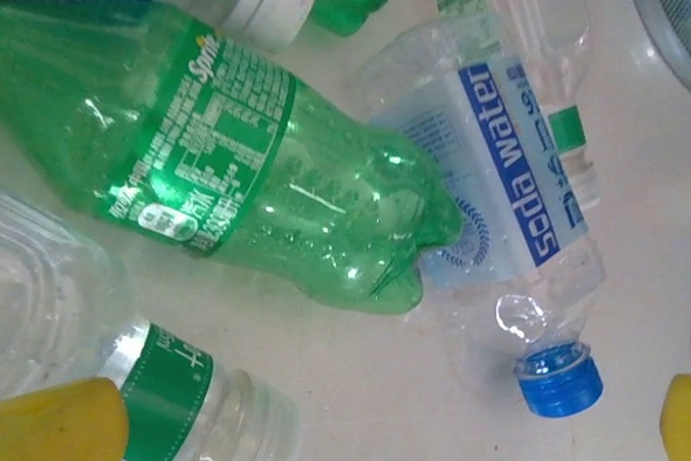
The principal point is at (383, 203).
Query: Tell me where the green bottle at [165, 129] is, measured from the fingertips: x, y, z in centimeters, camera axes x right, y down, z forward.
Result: [-5.2, -5.2, 3.0]
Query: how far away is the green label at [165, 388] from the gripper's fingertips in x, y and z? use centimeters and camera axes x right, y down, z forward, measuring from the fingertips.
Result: [-5.1, 0.7, 2.9]
